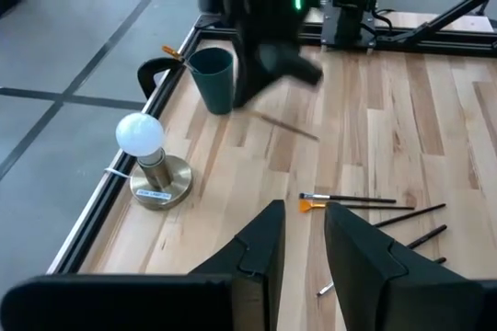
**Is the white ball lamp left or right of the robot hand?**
Left.

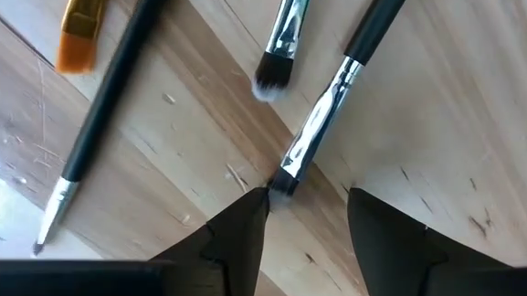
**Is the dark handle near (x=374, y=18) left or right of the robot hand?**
Right.

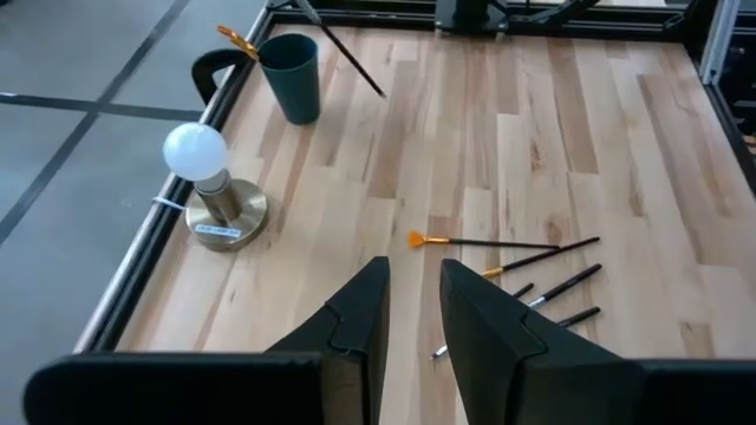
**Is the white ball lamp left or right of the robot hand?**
Left.

